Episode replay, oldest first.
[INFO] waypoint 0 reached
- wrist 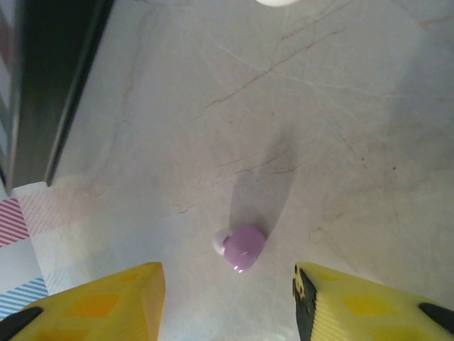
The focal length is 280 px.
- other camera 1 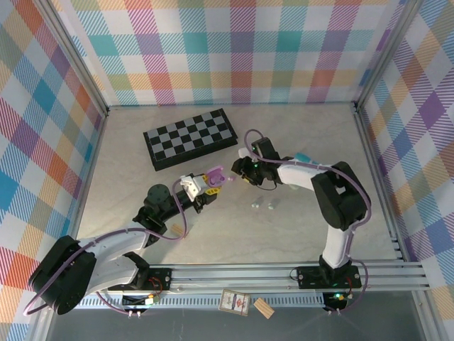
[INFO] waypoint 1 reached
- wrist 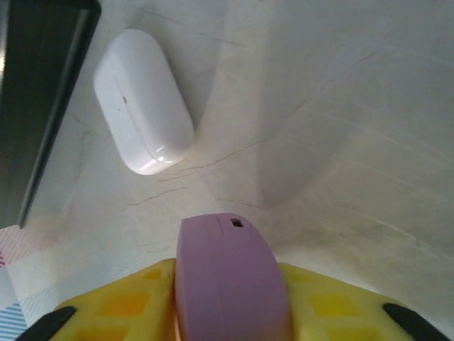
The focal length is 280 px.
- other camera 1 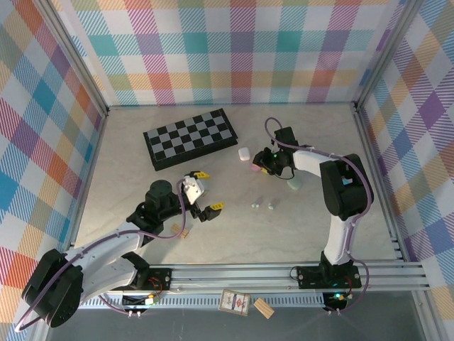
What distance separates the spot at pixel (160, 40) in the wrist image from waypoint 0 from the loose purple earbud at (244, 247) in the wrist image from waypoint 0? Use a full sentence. The distance from the spot at pixel (160, 40) in the wrist image from waypoint 0 to the loose purple earbud at (244, 247) in the wrist image from waypoint 0 is 0.105 metres.
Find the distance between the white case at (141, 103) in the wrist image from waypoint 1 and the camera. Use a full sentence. In camera coordinates, the white case at (141, 103) in the wrist image from waypoint 1 has a depth of 0.109 metres.
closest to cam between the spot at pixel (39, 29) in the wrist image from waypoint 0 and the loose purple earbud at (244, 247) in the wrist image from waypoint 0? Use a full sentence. Looking at the spot at pixel (39, 29) in the wrist image from waypoint 0 and the loose purple earbud at (244, 247) in the wrist image from waypoint 0, what sits nearer the lens is the loose purple earbud at (244, 247) in the wrist image from waypoint 0.
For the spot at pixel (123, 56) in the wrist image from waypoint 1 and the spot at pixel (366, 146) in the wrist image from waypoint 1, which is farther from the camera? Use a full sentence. Comparing the spot at pixel (123, 56) in the wrist image from waypoint 1 with the spot at pixel (366, 146) in the wrist image from waypoint 1, the object at greater depth is the spot at pixel (123, 56) in the wrist image from waypoint 1.
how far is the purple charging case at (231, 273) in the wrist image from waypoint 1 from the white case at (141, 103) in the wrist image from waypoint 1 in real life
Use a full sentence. The white case at (141, 103) in the wrist image from waypoint 1 and the purple charging case at (231, 273) in the wrist image from waypoint 1 sit about 0.074 metres from each other.
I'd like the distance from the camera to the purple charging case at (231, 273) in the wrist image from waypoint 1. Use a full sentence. Relative to the camera, the purple charging case at (231, 273) in the wrist image from waypoint 1 sits at a depth of 0.069 metres.
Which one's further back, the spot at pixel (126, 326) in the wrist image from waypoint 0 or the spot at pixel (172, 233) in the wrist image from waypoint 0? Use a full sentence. Of the two, the spot at pixel (126, 326) in the wrist image from waypoint 0 and the spot at pixel (172, 233) in the wrist image from waypoint 0, the farther is the spot at pixel (172, 233) in the wrist image from waypoint 0.
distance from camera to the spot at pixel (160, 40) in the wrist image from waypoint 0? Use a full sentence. Seen from the camera, the spot at pixel (160, 40) in the wrist image from waypoint 0 lies at a depth of 0.136 metres.
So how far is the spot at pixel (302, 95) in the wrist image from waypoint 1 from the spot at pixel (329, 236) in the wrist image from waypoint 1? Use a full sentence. The Euclidean distance from the spot at pixel (302, 95) in the wrist image from waypoint 1 to the spot at pixel (329, 236) in the wrist image from waypoint 1 measures 0.048 metres.
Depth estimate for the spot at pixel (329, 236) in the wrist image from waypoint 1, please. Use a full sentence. Seen from the camera, the spot at pixel (329, 236) in the wrist image from waypoint 1 lies at a depth of 0.095 metres.
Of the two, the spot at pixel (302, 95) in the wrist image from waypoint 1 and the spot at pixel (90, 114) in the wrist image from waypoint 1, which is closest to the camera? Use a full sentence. Of the spot at pixel (302, 95) in the wrist image from waypoint 1 and the spot at pixel (90, 114) in the wrist image from waypoint 1, nearest the camera position is the spot at pixel (302, 95) in the wrist image from waypoint 1.
